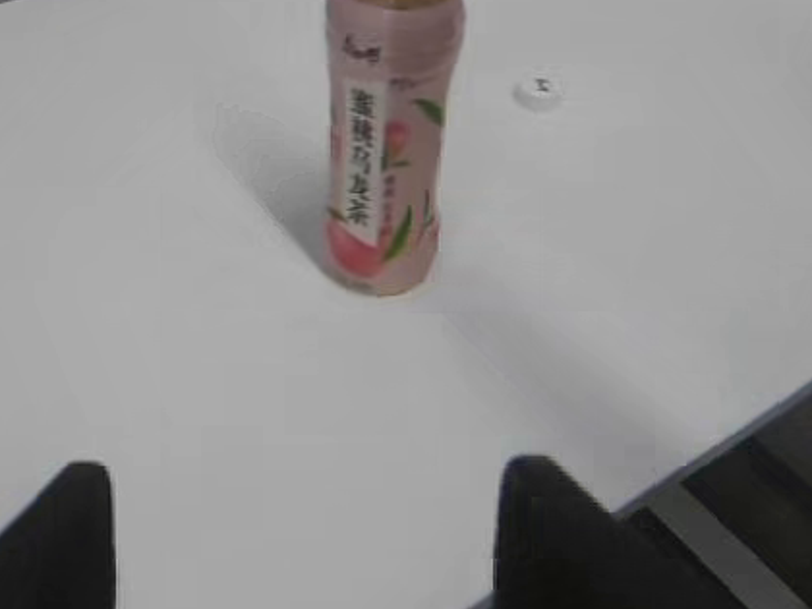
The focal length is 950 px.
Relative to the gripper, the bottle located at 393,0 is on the right.
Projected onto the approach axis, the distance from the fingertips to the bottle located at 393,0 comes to 0.305 m.
